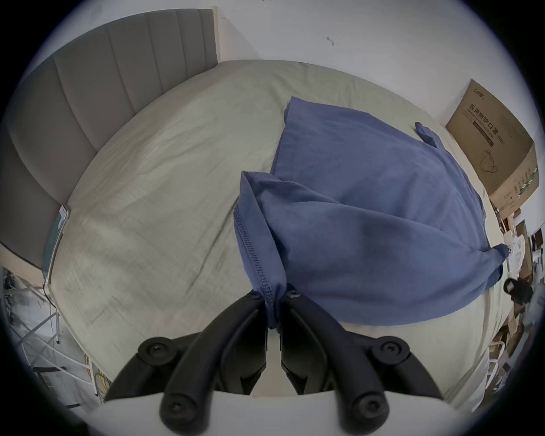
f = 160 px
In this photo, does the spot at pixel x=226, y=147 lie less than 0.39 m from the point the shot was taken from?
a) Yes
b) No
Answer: a
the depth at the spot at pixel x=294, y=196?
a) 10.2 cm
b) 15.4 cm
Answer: b
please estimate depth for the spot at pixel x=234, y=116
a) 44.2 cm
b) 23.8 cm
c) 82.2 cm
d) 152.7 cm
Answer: b
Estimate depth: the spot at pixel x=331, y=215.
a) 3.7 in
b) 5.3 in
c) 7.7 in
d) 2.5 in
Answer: b
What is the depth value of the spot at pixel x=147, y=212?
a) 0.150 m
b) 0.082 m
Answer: a
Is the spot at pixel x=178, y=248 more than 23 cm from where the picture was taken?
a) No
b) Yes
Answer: a
